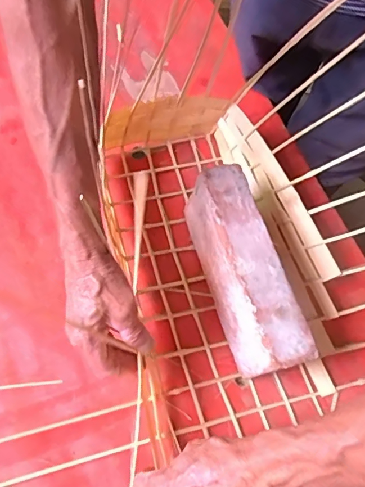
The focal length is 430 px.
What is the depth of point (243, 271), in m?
0.472
